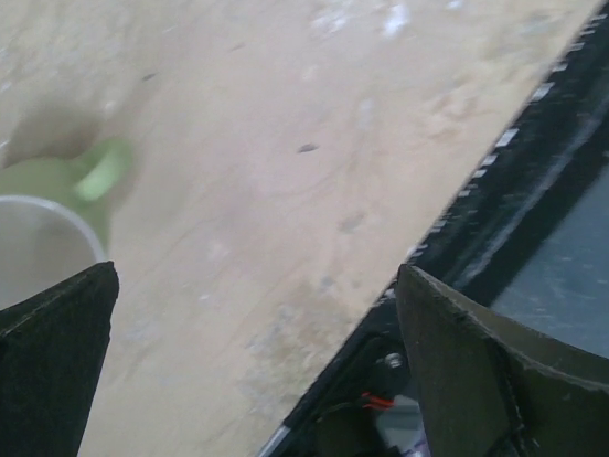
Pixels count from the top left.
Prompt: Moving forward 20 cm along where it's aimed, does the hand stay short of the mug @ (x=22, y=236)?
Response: no

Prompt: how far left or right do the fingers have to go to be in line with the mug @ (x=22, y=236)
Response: left by 6.9 in

